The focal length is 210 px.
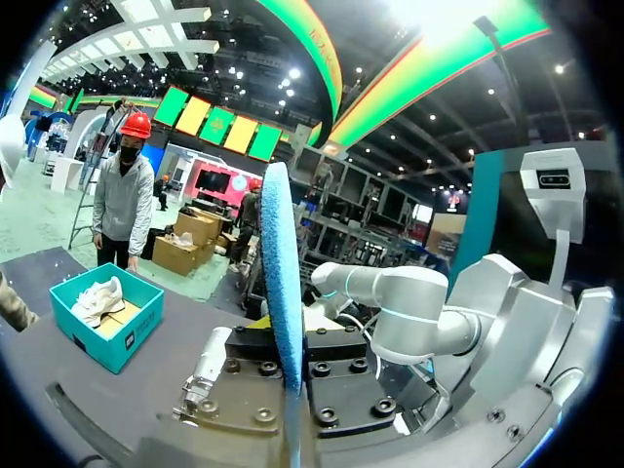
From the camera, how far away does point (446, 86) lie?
9.694 feet

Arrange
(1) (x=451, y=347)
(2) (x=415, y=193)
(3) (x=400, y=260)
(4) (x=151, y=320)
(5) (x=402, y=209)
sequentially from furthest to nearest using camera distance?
(2) (x=415, y=193), (3) (x=400, y=260), (5) (x=402, y=209), (4) (x=151, y=320), (1) (x=451, y=347)

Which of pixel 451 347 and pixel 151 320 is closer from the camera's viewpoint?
pixel 451 347

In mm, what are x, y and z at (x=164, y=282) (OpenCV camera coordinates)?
(-1841, 641, 2197)

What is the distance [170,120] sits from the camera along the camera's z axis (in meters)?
5.451

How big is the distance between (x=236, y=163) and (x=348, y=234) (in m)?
5.530

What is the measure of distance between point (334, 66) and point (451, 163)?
5000mm

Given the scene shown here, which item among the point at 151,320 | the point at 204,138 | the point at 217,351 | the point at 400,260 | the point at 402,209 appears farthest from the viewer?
the point at 204,138

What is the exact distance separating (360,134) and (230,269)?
514.0 cm

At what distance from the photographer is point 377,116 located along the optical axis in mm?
4505

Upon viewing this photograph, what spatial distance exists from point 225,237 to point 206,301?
2118mm

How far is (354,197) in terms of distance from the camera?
7.939 ft

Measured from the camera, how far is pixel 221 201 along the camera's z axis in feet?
19.858

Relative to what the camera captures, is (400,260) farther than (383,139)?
No

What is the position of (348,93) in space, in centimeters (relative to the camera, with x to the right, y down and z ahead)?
(122.2, -393.0, 473.2)

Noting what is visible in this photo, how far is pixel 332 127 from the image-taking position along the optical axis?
5694 mm

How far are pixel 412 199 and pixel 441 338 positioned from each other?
2.621 metres

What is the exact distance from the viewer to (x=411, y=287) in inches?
11.97

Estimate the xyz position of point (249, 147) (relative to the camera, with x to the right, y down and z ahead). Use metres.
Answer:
(-1.900, -2.914, 6.437)

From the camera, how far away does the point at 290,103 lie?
5.781m

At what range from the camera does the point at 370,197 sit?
2.399 metres

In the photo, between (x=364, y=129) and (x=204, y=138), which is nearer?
(x=364, y=129)

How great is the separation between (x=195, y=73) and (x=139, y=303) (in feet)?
24.720
